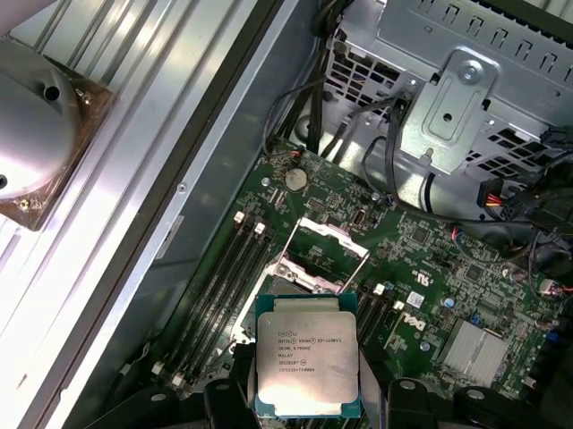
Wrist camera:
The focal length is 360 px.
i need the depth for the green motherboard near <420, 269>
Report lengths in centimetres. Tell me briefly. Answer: Along the camera's viewing axis, the green motherboard near <420, 269> is 31.8 centimetres out.
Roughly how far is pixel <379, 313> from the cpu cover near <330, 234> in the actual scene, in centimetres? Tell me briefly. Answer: The direct distance between pixel <379, 313> and the cpu cover near <330, 234> works out to 8.1 centimetres.
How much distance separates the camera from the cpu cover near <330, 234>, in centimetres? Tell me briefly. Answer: In camera coordinates, the cpu cover near <330, 234> has a depth of 32.1 centimetres.
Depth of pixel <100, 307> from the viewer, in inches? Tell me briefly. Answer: The distance between the lens and pixel <100, 307> is 7.5 inches.
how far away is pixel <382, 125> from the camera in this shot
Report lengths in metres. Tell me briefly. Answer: Pixel <382, 125> appears at a camera distance of 0.335 metres.
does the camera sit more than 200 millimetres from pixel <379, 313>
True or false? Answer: true
